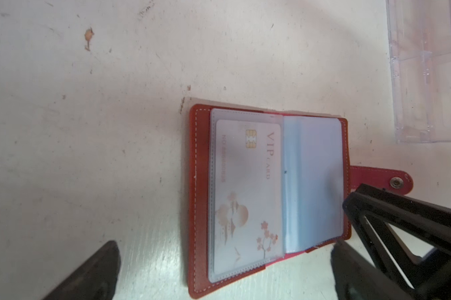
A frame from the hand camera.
Input: How far is the pale credit card @ <244, 195> from where the fingertips are? In inches, please. A rough figure will do.
Output: 2 inches.
